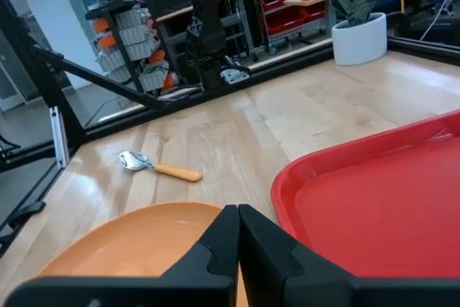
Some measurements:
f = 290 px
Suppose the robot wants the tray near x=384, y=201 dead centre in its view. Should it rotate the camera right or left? Right.
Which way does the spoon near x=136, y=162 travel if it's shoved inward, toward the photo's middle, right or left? Right.
